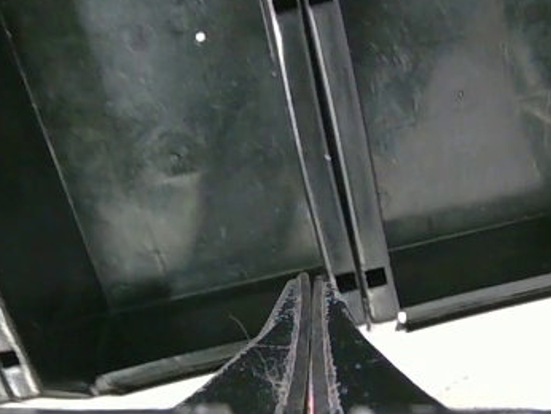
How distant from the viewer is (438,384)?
1.007ft

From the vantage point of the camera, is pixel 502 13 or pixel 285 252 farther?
pixel 285 252

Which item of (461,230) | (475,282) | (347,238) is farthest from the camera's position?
(461,230)

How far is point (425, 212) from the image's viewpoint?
277 mm

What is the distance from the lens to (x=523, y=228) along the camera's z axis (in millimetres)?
273

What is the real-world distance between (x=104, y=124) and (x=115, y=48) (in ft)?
0.104

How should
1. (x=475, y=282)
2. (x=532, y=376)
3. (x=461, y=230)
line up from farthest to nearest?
(x=532, y=376), (x=461, y=230), (x=475, y=282)

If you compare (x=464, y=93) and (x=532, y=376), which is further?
(x=532, y=376)

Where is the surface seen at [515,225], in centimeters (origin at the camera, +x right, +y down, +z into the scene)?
(10.9, 0.8, 27.6)

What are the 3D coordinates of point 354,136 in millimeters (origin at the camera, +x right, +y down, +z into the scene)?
(25, -22, 196)

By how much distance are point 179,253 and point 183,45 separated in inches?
3.59

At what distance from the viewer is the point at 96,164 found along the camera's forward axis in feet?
0.885

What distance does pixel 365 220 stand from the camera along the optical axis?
0.206m

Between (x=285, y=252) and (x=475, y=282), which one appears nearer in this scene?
(x=475, y=282)

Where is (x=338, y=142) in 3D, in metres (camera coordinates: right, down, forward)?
(0.020, -0.021, 0.198)

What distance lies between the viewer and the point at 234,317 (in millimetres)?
262

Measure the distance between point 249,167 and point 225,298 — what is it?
59 mm

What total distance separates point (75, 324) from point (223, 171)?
8.6 centimetres

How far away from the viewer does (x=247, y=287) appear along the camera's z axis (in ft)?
0.930

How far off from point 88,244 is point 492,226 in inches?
7.16

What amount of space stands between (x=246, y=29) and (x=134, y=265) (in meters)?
0.115

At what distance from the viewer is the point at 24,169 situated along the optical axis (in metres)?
0.240

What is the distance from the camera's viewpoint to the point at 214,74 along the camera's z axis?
25.7 centimetres
